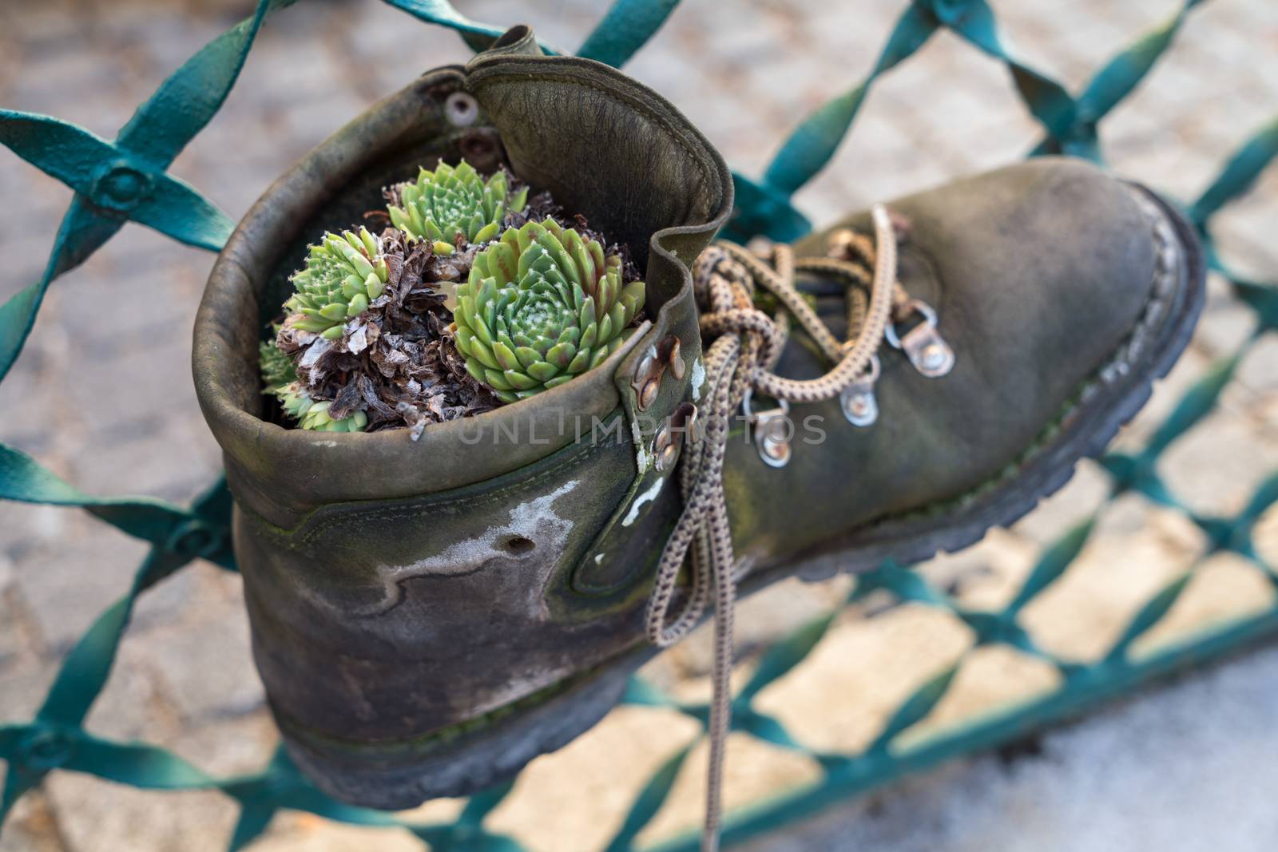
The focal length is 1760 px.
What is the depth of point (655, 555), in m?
0.458
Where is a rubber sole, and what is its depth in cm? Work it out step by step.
Location: (859, 551)
Opposite edges: (367, 806), (1198, 315)
Apparent size = sqrt((1198 - 367)^2 + (806 - 315)^2) = 965 px
Physical size ≈ 28.8 cm
Depth = focal length * physical size / apparent size = 1760 * 28.8 / 965 = 52.5 cm
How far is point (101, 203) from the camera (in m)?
0.456
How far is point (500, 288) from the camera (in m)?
0.399
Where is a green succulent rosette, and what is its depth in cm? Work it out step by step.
Location: (541, 308)
Opposite edges: (466, 359), (620, 259)
Apparent size = sqrt((620 - 466)^2 + (359 - 259)^2) = 184 px
Physical size ≈ 4.1 cm
Depth = focal length * physical size / apparent size = 1760 * 4.1 / 184 = 39.2 cm
